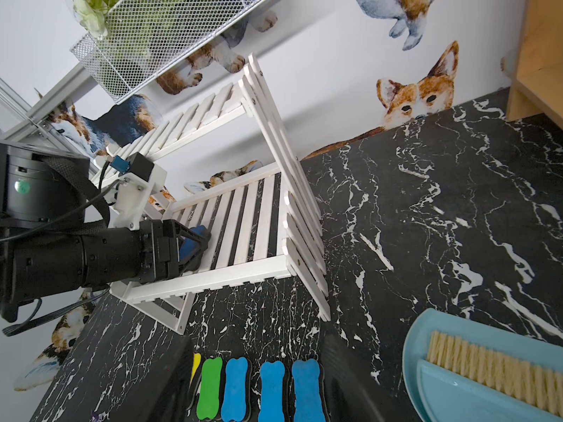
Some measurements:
The fingertips will meet the light-blue dustpan after a gripper-frame move of 0.185 m to the right, 0.166 m down and 0.071 m forward.
